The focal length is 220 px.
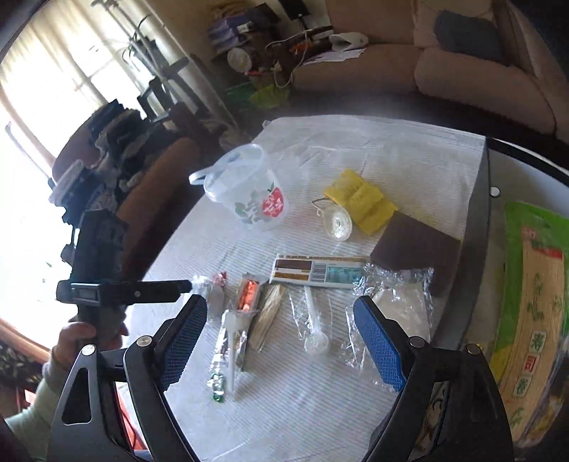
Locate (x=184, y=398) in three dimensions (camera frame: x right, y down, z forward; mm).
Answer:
(-151, 259, 253)

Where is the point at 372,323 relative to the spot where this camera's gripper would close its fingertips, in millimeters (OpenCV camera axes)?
(42, 4, -39)

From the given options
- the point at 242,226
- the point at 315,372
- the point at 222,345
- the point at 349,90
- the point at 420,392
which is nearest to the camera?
the point at 420,392

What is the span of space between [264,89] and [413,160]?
1.176 m

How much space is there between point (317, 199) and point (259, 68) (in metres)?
1.343

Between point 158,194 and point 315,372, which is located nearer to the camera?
point 315,372

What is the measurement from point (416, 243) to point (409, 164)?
0.165 m

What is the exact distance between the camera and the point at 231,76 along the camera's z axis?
1392mm

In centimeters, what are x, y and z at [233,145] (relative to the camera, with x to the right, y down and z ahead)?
(-26.0, -50.6, 113.4)

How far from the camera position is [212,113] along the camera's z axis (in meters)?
1.237

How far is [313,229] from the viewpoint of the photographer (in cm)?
32.7

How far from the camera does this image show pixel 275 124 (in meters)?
0.563

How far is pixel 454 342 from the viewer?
0.150 m

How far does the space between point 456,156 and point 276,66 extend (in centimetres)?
121.2

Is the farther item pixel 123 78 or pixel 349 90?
pixel 123 78

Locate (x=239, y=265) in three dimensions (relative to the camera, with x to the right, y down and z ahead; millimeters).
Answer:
(-66, 49, 353)

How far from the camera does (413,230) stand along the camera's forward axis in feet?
0.739

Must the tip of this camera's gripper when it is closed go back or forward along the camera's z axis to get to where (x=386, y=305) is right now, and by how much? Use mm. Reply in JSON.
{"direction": "forward", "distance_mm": 70}

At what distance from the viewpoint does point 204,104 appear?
49.77 inches

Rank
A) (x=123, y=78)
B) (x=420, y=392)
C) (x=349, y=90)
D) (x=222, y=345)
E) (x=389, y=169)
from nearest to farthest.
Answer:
1. (x=420, y=392)
2. (x=222, y=345)
3. (x=389, y=169)
4. (x=349, y=90)
5. (x=123, y=78)

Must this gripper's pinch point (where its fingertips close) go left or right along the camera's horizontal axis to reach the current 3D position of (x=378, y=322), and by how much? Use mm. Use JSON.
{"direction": "right", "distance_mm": 43}

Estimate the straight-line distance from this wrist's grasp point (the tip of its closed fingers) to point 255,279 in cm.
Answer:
19.5

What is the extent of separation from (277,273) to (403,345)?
0.769 feet

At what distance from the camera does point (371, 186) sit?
0.284m

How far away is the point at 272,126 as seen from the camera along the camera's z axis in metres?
0.568

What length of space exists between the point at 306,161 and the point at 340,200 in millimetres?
155

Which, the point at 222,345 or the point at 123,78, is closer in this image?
the point at 222,345
